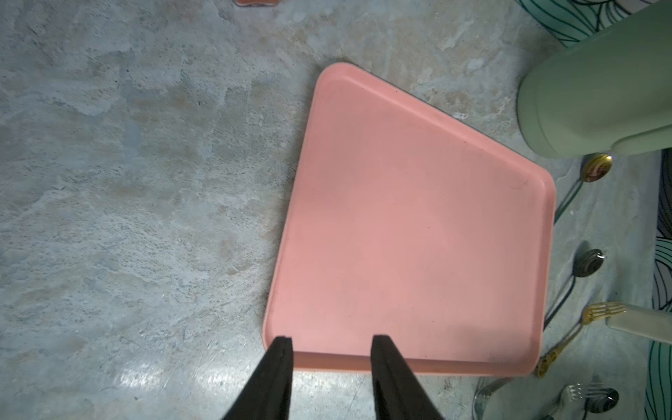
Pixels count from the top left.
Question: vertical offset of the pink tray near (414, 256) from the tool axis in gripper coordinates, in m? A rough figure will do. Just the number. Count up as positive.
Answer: -0.07

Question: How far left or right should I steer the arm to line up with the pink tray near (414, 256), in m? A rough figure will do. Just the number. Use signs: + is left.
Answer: -0.09

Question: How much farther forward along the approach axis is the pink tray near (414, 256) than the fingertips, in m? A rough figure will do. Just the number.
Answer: 0.15

